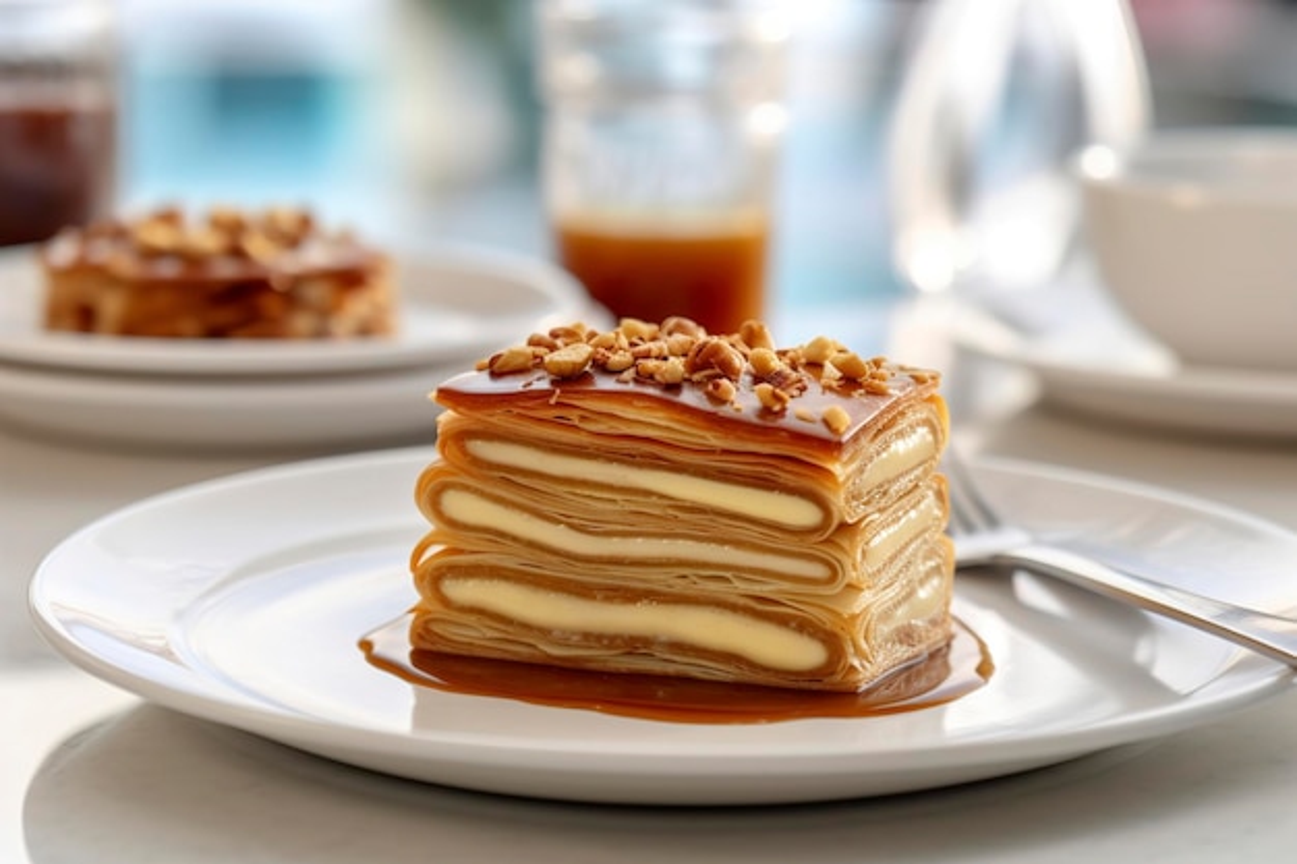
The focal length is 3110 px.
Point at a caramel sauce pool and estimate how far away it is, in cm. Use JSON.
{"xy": [684, 690], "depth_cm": 52.3}
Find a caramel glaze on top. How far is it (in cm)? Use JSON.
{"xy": [697, 380], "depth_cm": 53.3}
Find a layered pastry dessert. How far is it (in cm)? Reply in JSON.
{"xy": [688, 510], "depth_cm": 52.8}
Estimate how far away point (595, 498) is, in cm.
53.4
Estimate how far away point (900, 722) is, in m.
0.504
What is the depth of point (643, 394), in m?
0.523
